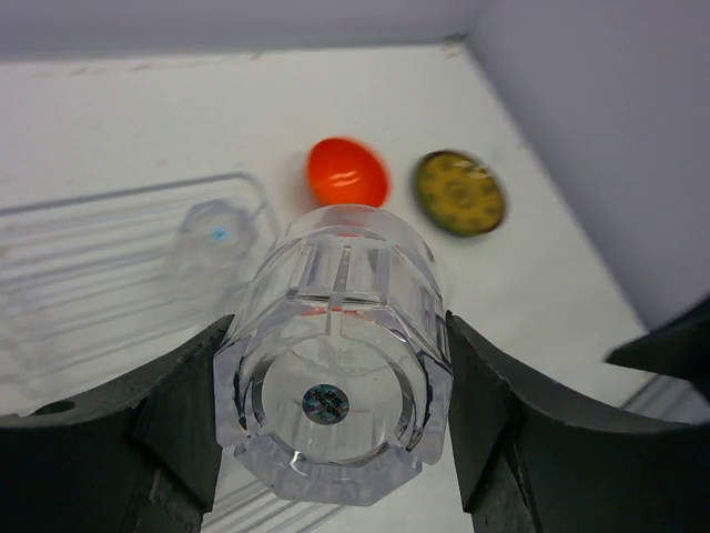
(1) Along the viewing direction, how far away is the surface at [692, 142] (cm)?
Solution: That's 64.1 cm.
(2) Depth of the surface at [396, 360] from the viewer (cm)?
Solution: 10.6 cm from the camera.
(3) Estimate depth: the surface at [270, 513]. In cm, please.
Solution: The camera is 40.8 cm from the surface at [270, 513].
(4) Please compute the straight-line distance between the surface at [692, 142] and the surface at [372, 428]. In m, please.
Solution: It comes to 0.758 m.
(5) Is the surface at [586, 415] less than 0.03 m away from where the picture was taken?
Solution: no
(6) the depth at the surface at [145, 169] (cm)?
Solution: That's 49.2 cm.
